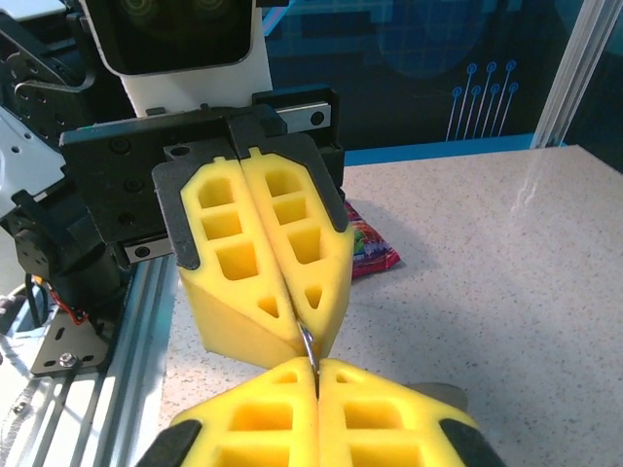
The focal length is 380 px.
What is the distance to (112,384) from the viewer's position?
0.353 metres

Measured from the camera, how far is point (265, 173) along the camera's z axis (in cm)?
11.7

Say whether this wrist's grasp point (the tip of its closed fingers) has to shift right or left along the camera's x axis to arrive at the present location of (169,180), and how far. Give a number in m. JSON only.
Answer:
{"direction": "left", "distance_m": 0.043}

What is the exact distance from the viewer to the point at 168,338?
395 mm

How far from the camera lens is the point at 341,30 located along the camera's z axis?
0.585 m

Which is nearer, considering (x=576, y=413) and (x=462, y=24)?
(x=576, y=413)

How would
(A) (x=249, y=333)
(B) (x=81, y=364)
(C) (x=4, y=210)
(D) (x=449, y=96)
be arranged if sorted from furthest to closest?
1. (D) (x=449, y=96)
2. (B) (x=81, y=364)
3. (C) (x=4, y=210)
4. (A) (x=249, y=333)

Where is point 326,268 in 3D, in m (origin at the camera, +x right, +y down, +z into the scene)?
(0.004, 0.008, 0.103)

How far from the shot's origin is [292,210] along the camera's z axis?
4.50 inches

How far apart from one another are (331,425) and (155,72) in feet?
0.363

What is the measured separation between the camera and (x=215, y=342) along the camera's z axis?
0.357 ft

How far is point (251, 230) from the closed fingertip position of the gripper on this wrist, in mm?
43

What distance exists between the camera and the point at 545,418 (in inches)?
12.72

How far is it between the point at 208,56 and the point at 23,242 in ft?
1.006

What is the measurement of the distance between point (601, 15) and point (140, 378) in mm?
836

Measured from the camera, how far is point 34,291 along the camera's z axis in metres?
0.437

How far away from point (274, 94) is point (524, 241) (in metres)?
0.463

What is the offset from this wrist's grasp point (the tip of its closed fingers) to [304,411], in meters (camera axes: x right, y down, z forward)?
(-0.003, -0.004, -0.027)

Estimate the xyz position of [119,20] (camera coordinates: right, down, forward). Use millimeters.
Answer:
(-52, -58, 101)

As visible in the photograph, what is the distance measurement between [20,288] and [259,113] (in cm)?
46.2

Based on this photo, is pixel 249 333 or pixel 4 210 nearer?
pixel 249 333

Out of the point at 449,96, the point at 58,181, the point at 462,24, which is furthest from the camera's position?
the point at 449,96

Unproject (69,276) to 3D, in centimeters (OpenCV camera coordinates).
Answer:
(-23.4, 3.8, 36.3)

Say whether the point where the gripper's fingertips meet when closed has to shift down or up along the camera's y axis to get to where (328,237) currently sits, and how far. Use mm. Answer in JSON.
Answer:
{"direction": "up", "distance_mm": 34}

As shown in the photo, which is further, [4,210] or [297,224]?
[4,210]

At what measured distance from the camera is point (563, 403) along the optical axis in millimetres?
333

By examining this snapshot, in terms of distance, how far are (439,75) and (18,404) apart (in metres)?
0.721
